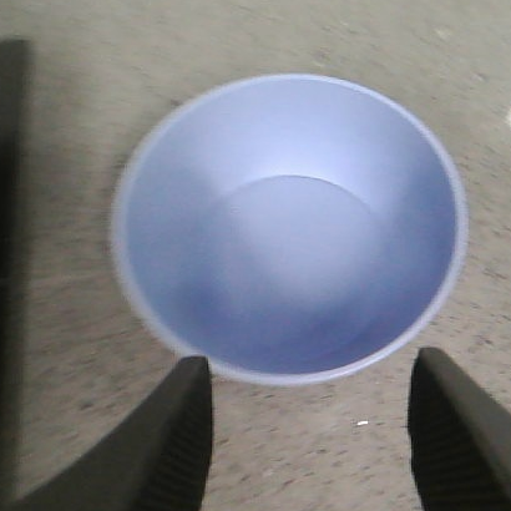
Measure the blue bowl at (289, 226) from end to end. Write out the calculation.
Physical size ≈ 14.8 cm
Edges: (112, 229), (466, 229)
Size in the image = 466 − 112 = 354 px
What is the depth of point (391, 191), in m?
0.313
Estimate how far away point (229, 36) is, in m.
0.409
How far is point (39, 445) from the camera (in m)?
0.283
